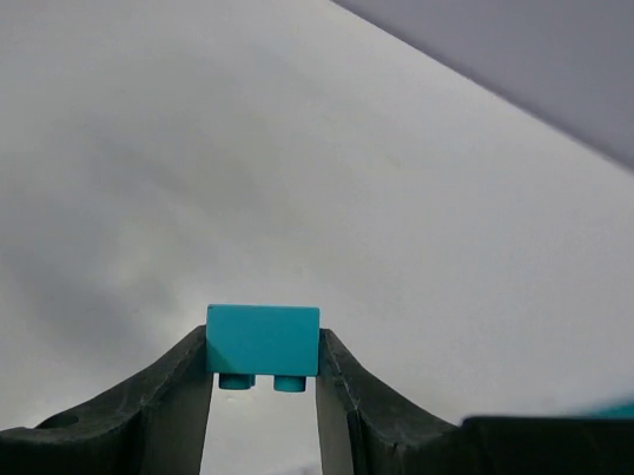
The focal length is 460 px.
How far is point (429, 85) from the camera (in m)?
0.495
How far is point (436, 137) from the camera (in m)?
0.466
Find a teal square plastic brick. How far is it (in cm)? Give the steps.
Position in the image: (253, 341)
Opposite edges: (207, 338), (319, 342)
Apparent span = √((319 − 207)² + (342 − 338)²) = 112 px
Physical span ≈ 3.0 cm
Distance = focal length × physical span / apparent span = 460 × 3.0 / 112 = 12.3 cm
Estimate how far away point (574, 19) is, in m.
0.391
